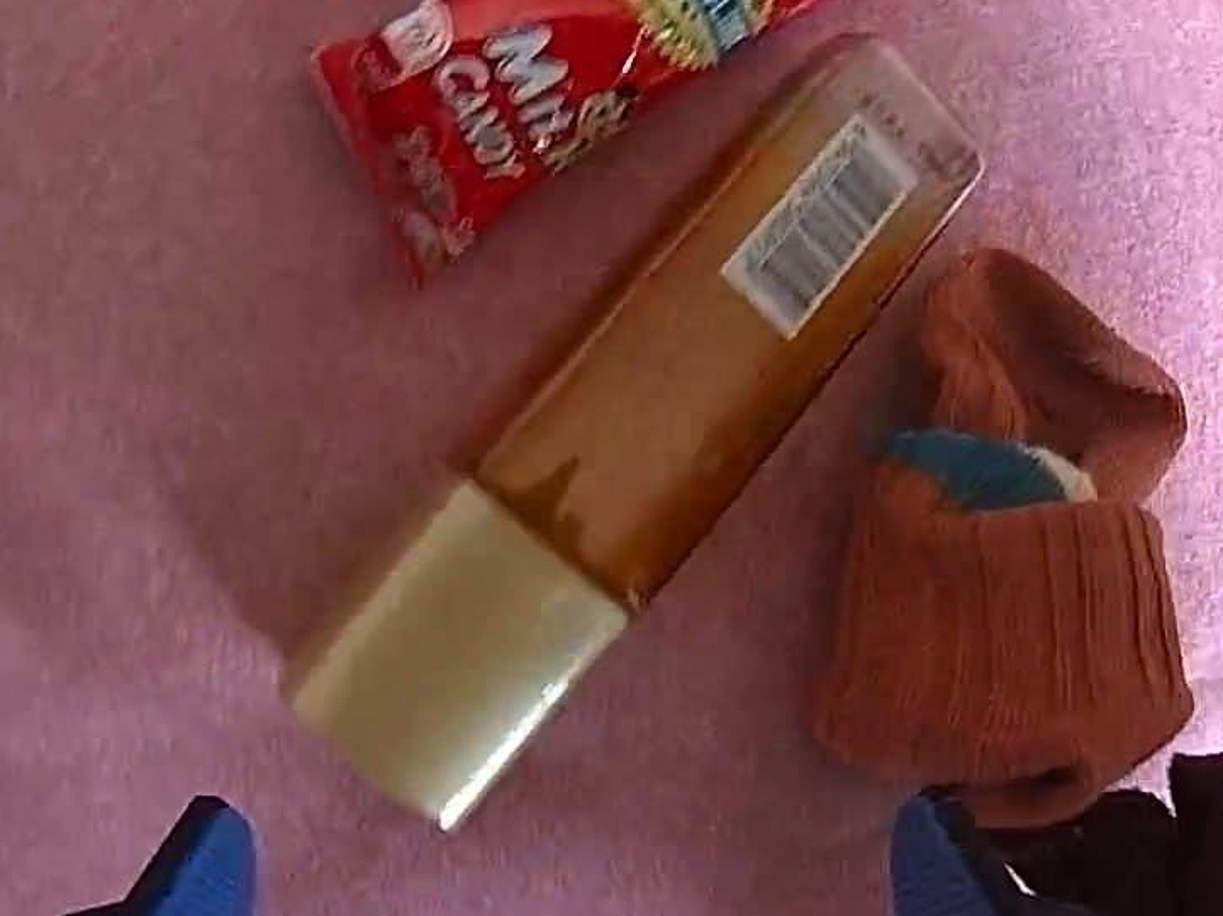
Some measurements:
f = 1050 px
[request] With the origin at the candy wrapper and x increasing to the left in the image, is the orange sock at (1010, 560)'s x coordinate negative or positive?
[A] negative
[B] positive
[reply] [A] negative
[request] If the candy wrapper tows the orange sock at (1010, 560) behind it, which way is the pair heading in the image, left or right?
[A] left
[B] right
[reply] [A] left
